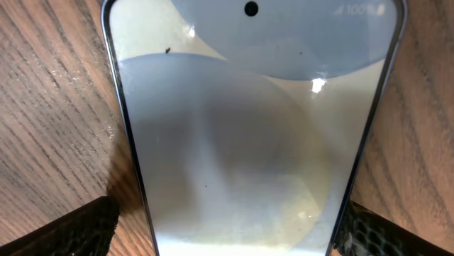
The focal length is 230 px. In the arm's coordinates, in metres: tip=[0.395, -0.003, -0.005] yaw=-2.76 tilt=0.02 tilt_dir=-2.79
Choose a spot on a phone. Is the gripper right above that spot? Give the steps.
Phone: pixel (251, 77)
Going straight down, the gripper lands at: (225, 210)
Gap right in the image ≈ 0.007 m
Gap up in the image ≈ 0.055 m
Image right, in the arm's axes = (cos(yaw), sin(yaw)) = (cos(-2.76), sin(-2.76)) = (-0.928, -0.372)
Image up, in the arm's axes = (-sin(yaw), cos(yaw)) = (0.372, -0.928)
Move = gap right * image right + gap up * image up = 0.007 * (-0.928, -0.372) + 0.055 * (0.372, -0.928) = (0.014, -0.054) m
Goal = tip + move = (0.395, -0.003) + (0.014, -0.054) = (0.409, -0.057) m
Distance to move = sqrt(0.014^2 + (-0.054)^2) = 0.056 m
Lined up (within 0.02 m)? 0.056 >= 0.02, so no
